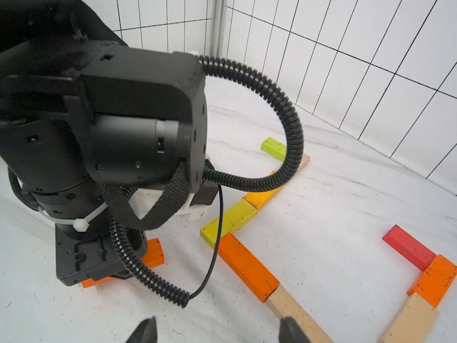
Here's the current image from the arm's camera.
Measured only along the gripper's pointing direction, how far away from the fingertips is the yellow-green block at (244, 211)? Approx. 26.1 cm.
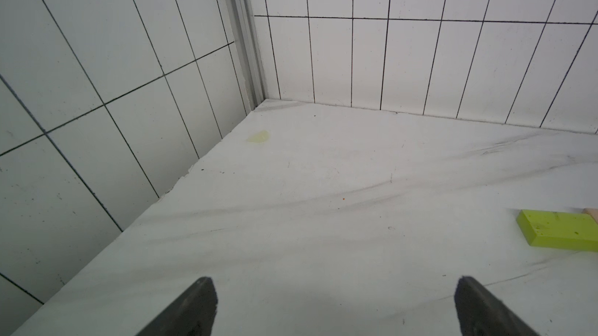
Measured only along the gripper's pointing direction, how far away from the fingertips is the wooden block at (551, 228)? Approx. 10.4 cm.
